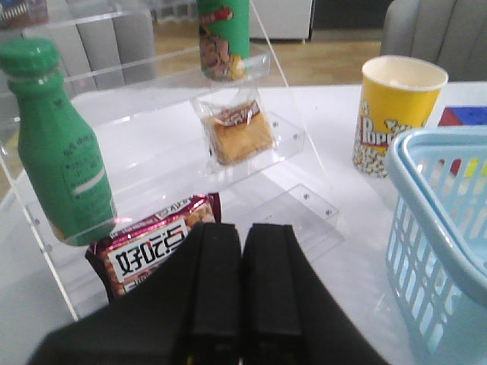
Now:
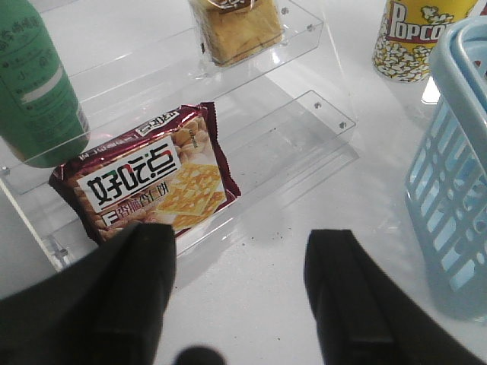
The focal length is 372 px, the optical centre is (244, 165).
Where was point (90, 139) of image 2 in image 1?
[117, 223]
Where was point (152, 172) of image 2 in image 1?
[167, 249]
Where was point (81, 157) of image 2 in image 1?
[112, 236]
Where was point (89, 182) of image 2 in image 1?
[117, 256]
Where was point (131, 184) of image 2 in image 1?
[149, 258]
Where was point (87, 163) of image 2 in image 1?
[116, 240]
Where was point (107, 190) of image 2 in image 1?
[130, 263]
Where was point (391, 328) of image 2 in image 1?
on the gripper
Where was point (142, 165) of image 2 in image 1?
[160, 242]
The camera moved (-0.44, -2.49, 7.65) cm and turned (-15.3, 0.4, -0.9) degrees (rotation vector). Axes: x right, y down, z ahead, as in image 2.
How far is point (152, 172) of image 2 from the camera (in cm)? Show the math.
Match in image 1: (167, 249)
Lens distortion: small
Corrected for the turn = (167, 249) rotated by (15.3, -0.4, 0.9) degrees = (166, 147)
Disparity in y = 147 − 172 = -25 px
Pixels from centre = 147 − 165 = -18 px
Depth = (focal length × move down − pixels from centre × move ahead) ÷ disparity = (372 × (-2.49) − (-18) × 7.65) ÷ (-25) = (-926.28 − (-137.7)) ÷ (-25) = -788.58 ÷ (-25) = 31.5 cm
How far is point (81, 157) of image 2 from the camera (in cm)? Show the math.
Match in image 1: (112, 236)
Lens distortion: small
Corrected for the turn = (112, 236) rotated by (15.3, -0.4, 0.9) degrees = (111, 134)
Disparity in x = 111 − 81 = 30 px
Pixels from centre = 111 − 244 = -133 px
Depth = (focal length × move right − pixels from centre × move ahead) ÷ disparity = (372 × (-0.44) − (-133) × 7.65) ÷ 30 = (-163.68 − (-1017.45)) ÷ 30 = 853.77 ÷ 30 = 28.5 cm
